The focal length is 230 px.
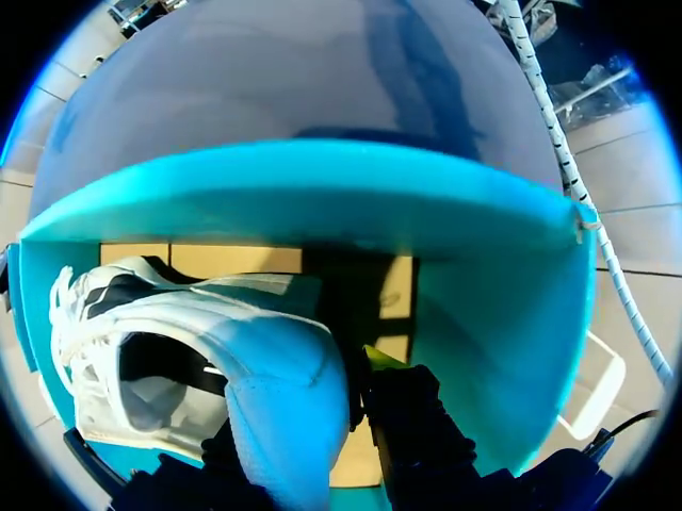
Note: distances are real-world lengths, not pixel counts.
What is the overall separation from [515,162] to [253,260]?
0.28 m

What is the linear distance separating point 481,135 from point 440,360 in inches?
8.43

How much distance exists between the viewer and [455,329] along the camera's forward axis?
104mm

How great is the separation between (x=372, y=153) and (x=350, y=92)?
198 mm

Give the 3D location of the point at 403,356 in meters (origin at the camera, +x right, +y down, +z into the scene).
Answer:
(0.052, 0.078, 0.168)

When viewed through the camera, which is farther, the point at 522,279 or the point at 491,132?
the point at 491,132

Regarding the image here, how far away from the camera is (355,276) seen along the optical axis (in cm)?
16.6

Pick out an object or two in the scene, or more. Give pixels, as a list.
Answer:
- white shoe [160,330]

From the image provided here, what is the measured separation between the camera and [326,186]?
1.28 inches

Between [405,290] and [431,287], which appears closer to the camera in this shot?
[431,287]

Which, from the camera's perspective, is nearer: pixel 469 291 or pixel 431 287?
pixel 469 291

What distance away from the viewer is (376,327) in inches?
6.58

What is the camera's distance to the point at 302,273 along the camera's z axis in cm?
16.6

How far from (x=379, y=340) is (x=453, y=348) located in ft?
0.24

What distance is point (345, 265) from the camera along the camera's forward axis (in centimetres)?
16.6

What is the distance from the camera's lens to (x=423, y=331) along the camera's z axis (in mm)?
147

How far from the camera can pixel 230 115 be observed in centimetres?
16.6

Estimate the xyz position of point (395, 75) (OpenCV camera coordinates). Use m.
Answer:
(0.058, -0.192, 0.168)
